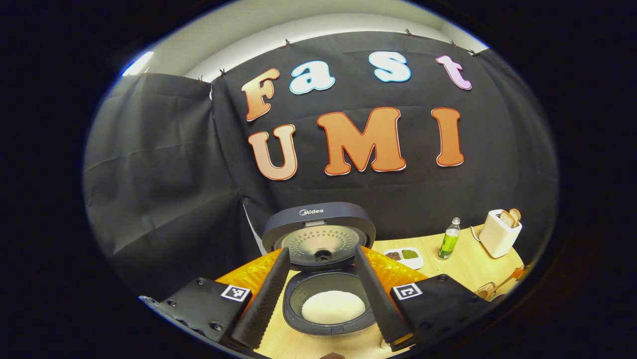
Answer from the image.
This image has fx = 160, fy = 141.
[request] distance camera point (400, 286)
Use inches. Just the number.
[reply] 2.5
[request] Tell me how far into the scene point (251, 84) sits, measured from the camera. Use inches. Just the number.
[reply] 29.8
[request] How far apart are point (358, 69) and point (251, 84) in real space, point to point? Use inches. Just the number.
[reply] 25.3
[request] Please compare point (322, 83) and point (442, 133) and say which is nearer to the camera.
[reply] point (442, 133)
[request] Quick one: depth of point (439, 160)? Use inches. Just the number.
[reply] 20.8
